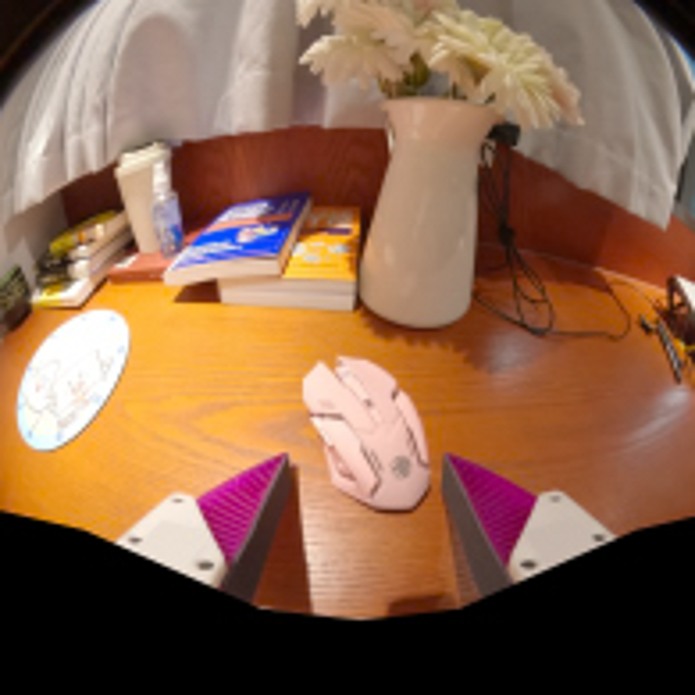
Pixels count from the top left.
depth of the table @ 212,386
Use m. A rough figure will do. Just the number. Write "missing" for anything that's not in the picture.
Answer:
0.25
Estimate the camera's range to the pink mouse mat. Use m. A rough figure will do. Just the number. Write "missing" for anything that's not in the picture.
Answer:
missing
At what distance from the camera does the mouse appear? Use m. A rough figure will do. Just the number. Write "missing" for anything that's not in the picture.
Answer:
0.18
So how much further back is the vase @ 422,219 than the point at 397,457, then? Use m. A rough figure will do. Just the number. Write "missing" for anything that's not in the picture.
Answer:
0.07
